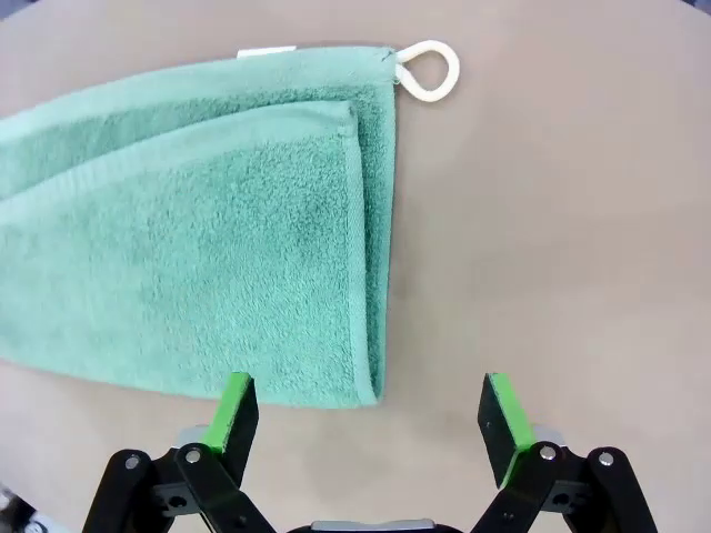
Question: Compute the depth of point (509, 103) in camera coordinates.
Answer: ~163 millimetres

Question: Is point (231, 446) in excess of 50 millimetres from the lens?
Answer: yes

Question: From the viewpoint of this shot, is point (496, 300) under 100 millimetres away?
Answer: no

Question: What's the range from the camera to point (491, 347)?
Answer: ~195 millimetres

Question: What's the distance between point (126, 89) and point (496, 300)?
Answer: ~235 millimetres

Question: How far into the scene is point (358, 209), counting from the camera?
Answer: ~182 millimetres

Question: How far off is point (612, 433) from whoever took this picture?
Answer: ~197 millimetres

